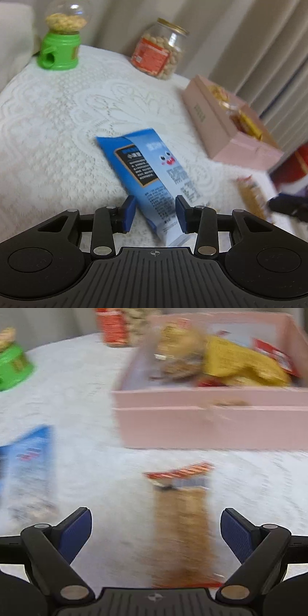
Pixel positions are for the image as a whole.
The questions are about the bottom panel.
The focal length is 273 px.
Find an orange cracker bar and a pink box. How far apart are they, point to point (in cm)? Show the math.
Orange cracker bar: pixel (182, 530), depth ≈ 20.3 cm
Pink box: pixel (225, 416), depth ≈ 22.2 cm
Offset in the image plane ≈ 9.7 cm
Depth offset = 22.2 - 20.3 = 1.9 cm
Total distance = √(offset in the image plane² + depth offset²) = √(9.7² + 1.9²) = 9.9 cm
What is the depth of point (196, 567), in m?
0.18
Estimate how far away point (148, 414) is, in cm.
23.7
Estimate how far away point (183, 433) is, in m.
0.25
